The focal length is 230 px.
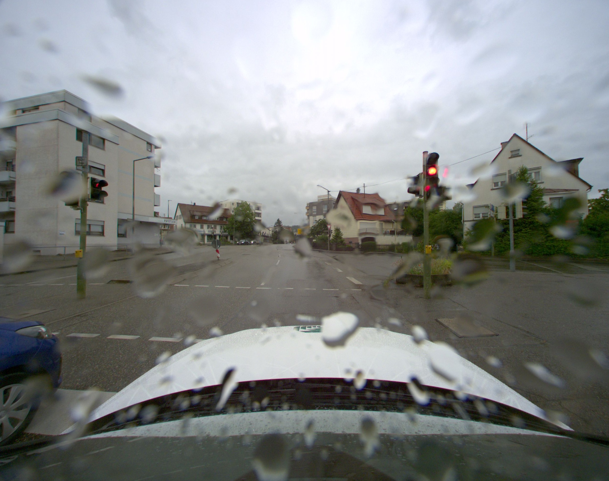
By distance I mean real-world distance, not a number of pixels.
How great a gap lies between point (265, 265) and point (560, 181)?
25.1 metres

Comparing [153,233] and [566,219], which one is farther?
[153,233]

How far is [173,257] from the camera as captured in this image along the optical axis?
57.9ft

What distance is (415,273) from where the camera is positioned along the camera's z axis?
6824mm

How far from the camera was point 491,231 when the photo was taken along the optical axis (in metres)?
20.2

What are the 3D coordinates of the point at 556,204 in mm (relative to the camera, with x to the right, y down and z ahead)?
(20960, -2894, 19235)

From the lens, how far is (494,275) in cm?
813

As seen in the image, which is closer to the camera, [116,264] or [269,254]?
[116,264]

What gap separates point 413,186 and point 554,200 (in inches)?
826

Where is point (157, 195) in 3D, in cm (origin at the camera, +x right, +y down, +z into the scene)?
(-2132, -606, 3209)

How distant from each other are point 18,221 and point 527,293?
35.5 metres

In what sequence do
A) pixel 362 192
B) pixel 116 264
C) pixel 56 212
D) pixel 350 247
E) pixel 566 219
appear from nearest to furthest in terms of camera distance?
1. pixel 116 264
2. pixel 566 219
3. pixel 56 212
4. pixel 350 247
5. pixel 362 192

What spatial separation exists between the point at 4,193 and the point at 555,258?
47.6 metres

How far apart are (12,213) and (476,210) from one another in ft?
149

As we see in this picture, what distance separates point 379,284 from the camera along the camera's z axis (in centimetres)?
731

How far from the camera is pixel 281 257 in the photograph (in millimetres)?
18980

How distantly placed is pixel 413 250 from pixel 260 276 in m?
5.96

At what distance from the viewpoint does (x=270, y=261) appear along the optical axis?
1589 cm

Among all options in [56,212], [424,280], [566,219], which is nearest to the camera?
[424,280]

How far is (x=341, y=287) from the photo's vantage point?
7.26 meters

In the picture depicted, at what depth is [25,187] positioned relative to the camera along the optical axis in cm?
2082

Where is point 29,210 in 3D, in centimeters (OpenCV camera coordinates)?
(-2537, -261, 2067)
